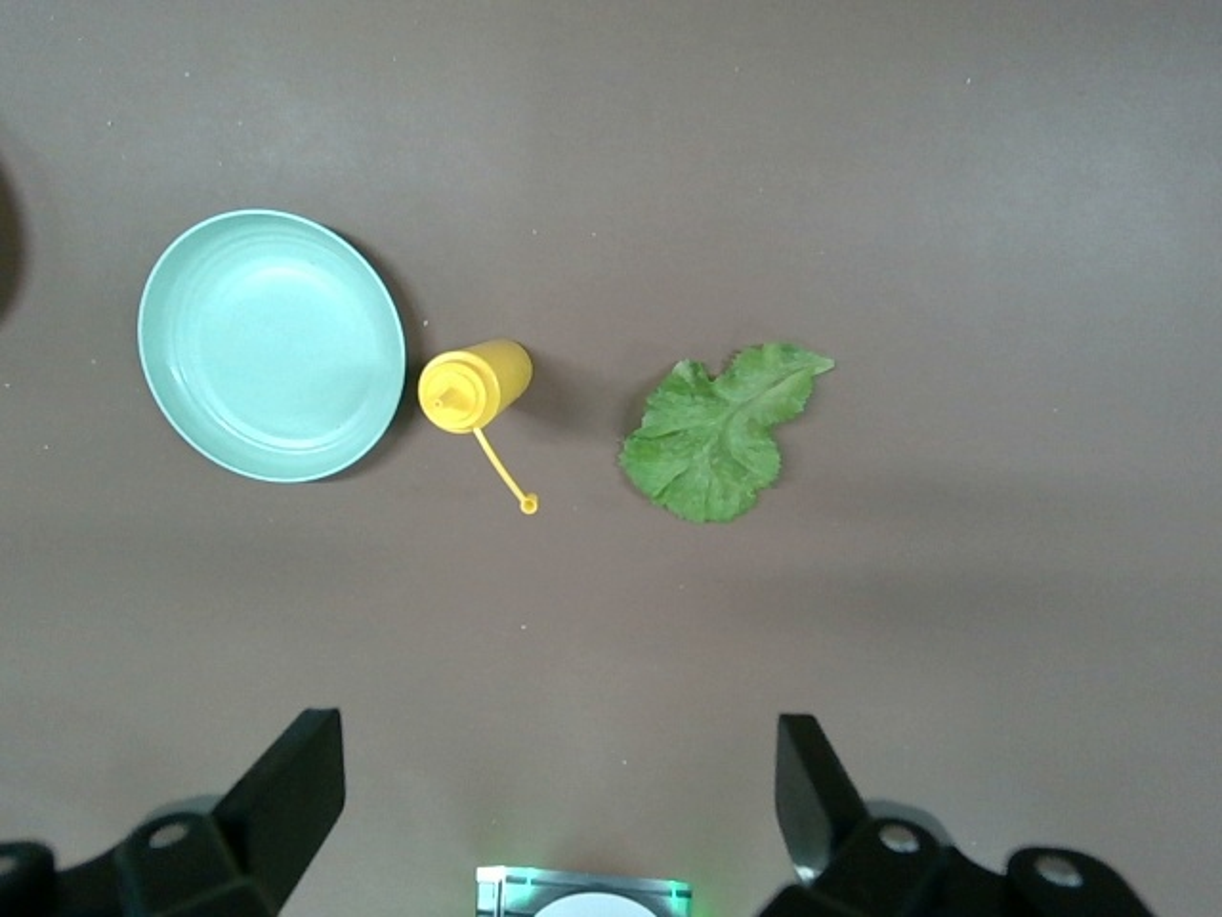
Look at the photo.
The mint green plate at column 273, row 354 vs the green lettuce leaf: smaller in real life is the green lettuce leaf.
The green lettuce leaf, compared to the mint green plate at column 273, row 354, appears on the right side in the image.
from the camera's view, the yellow squeeze bottle is, relative to the mint green plate at column 273, row 354, on the right.
